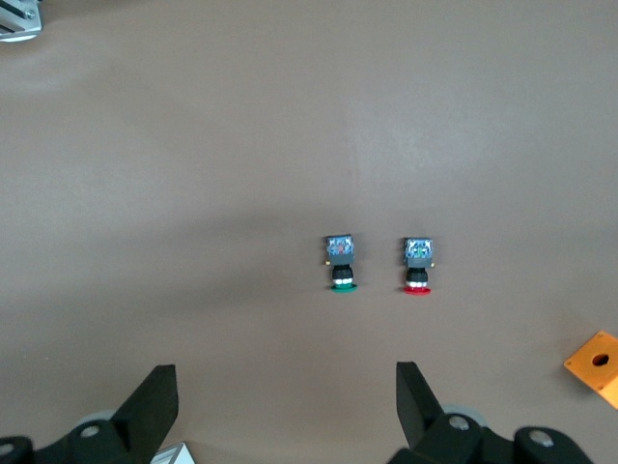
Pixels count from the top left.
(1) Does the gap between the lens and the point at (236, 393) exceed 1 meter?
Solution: No.
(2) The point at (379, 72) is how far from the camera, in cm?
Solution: 50.1 centimeters.
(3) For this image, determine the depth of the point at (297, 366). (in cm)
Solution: 56.6 centimeters.
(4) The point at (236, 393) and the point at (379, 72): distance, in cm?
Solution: 51.6 centimeters.
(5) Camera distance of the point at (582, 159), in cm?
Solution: 50.0 centimeters.
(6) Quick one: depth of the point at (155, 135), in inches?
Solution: 20.9 inches.
